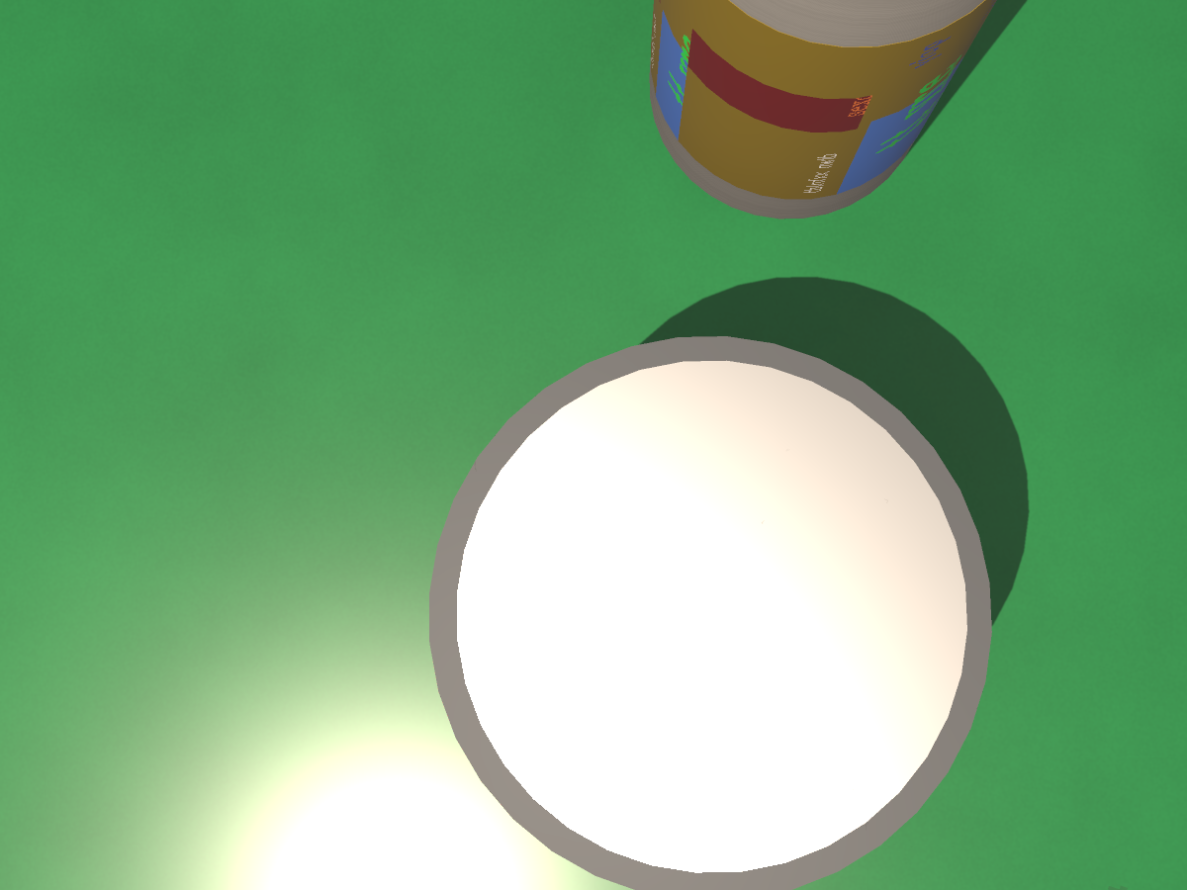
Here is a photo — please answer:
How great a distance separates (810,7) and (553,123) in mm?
117

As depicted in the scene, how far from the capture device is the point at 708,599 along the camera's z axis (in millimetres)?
229

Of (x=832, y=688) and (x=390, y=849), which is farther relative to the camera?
(x=390, y=849)

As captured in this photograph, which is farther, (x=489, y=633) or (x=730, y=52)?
(x=730, y=52)

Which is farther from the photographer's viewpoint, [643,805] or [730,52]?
[730,52]

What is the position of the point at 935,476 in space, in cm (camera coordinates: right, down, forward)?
(4.5, 0.4, 23.2)

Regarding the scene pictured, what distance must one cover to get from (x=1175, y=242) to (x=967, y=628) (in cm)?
14.9

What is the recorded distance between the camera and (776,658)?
0.228m

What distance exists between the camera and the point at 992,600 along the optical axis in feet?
1.108

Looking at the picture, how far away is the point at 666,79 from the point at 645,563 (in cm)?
11.7

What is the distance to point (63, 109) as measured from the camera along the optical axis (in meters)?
0.351

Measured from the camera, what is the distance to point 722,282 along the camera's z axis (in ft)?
1.134

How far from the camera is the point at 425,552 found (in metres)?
0.340

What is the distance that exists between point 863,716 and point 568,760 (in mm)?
38

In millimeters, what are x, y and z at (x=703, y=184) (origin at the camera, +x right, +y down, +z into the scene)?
(21, -51, 344)

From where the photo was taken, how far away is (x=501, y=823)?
0.333m

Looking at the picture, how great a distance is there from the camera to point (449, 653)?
0.229 metres
